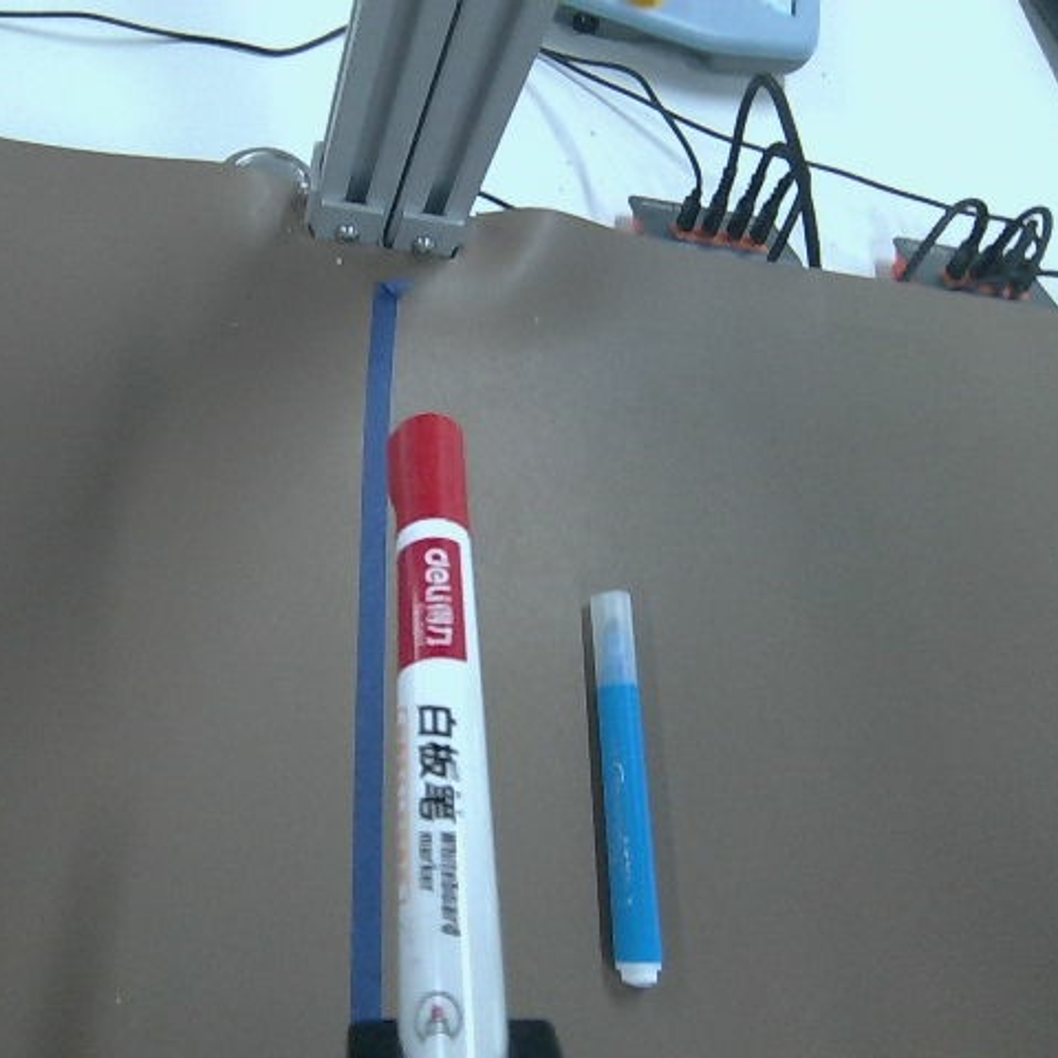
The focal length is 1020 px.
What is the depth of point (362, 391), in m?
0.411
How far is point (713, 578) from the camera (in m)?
0.411
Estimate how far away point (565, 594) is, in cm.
39.5
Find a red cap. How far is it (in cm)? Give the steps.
Location: (426, 457)
Opposite edges: (388, 473), (462, 468)
Size in pixels = √((462 − 388)² + (473 − 468)²) = 74 px
Actual size ≈ 1.6 cm
Depth = focal length × actual size / size in pixels = 1020 × 1.6 / 74 = 22.1 cm
